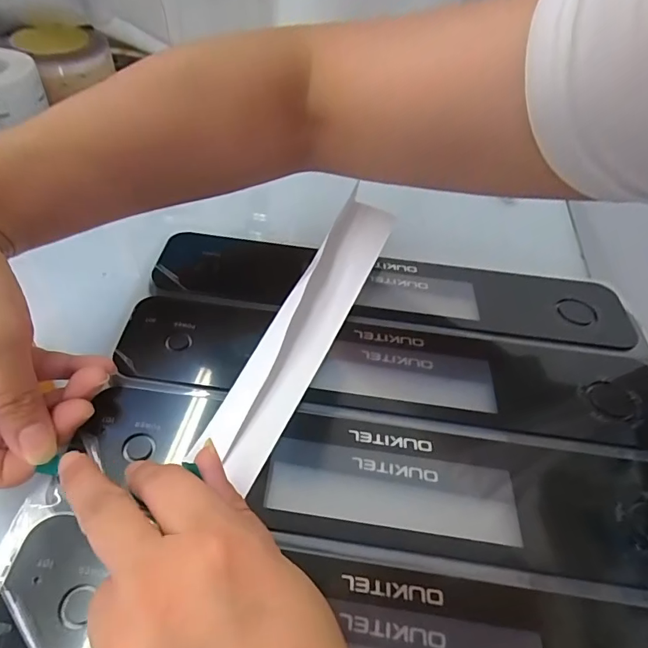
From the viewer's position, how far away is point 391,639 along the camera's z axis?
0.555ft

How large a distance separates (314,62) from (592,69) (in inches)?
5.43

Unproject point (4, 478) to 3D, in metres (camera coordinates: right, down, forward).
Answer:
(-0.149, 0.072, 0.186)

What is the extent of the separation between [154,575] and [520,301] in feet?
0.937

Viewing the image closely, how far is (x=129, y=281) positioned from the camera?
350 millimetres

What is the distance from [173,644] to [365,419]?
0.485ft

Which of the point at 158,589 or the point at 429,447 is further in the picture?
the point at 429,447

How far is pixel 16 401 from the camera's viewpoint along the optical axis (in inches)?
7.25

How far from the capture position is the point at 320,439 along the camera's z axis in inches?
8.94

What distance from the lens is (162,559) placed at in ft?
0.410

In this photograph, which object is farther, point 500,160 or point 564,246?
point 564,246

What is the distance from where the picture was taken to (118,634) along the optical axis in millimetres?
111

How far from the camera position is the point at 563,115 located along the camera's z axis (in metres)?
0.219

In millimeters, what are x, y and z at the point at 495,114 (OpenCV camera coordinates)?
(79, -97, 237)

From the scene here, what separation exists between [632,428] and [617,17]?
0.630 ft

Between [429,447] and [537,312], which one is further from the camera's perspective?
[537,312]

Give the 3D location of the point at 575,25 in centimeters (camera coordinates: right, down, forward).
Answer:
(10.0, -11.9, 21.0)

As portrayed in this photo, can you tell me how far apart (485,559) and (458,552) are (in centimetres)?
1.2

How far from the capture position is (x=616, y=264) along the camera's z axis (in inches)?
21.65

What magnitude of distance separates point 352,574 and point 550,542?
0.533 feet

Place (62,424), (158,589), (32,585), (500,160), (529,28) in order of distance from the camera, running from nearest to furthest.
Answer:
(158,589) → (32,585) → (62,424) → (529,28) → (500,160)

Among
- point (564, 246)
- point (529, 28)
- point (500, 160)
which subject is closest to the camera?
point (529, 28)

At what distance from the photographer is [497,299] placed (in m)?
0.322
